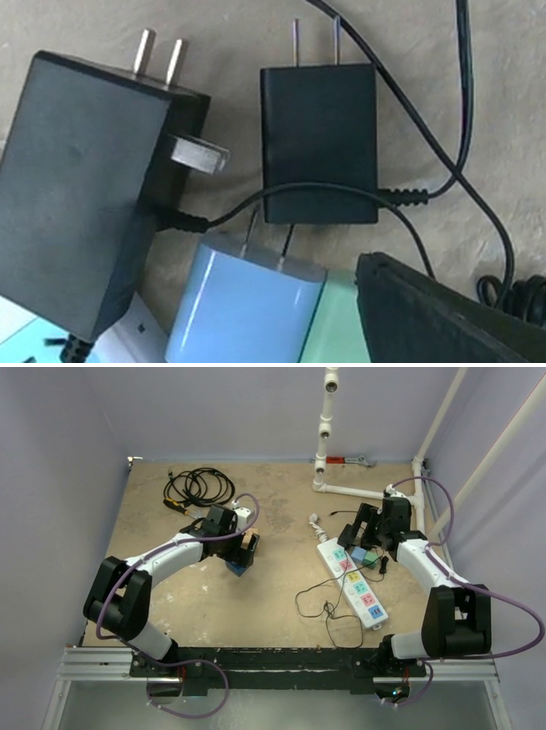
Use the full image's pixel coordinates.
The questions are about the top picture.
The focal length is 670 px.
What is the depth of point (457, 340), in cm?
9.6
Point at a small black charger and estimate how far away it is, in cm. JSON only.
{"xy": [319, 144], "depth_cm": 20.3}
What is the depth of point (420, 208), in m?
0.220
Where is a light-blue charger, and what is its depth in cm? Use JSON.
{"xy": [246, 312], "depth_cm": 20.9}
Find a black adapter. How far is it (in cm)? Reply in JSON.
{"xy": [85, 197], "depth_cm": 18.3}
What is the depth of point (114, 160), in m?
0.180
